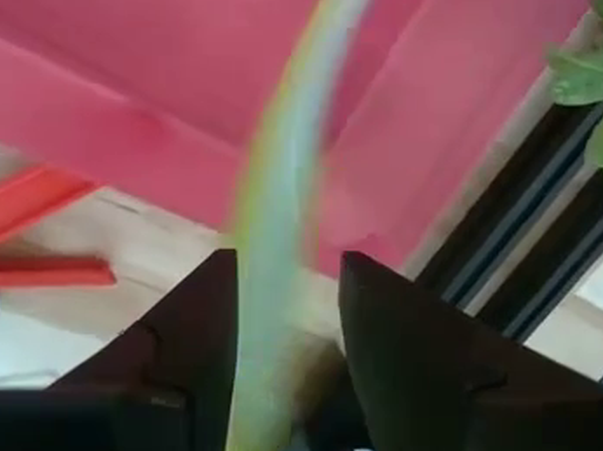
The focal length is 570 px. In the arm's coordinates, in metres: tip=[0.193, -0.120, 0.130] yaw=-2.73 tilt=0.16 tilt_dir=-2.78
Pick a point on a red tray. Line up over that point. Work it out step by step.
Red tray: pixel (46, 20)
Where the gripper would land: (212, 110)
Gap right in the image: about -0.058 m
Gap up in the image: about 0.036 m
Image right, in the arm's axes = (cos(yaw), sin(yaw)) = (cos(-2.73), sin(-2.73)) = (-0.916, -0.400)
Image up, in the arm's axes = (-sin(yaw), cos(yaw)) = (0.400, -0.916)
Move = gap right * image right + gap up * image up = -0.058 * (-0.916, -0.400) + 0.036 * (0.400, -0.916) = (0.068, -0.010) m
Goal = tip + move = (0.193, -0.120) + (0.068, -0.010) = (0.261, -0.130) m
Distance to move = sqrt(0.068^2 + (-0.010)^2) = 0.069 m
Lined up before the move (within 0.02 m)? 0.069 >= 0.02, so no
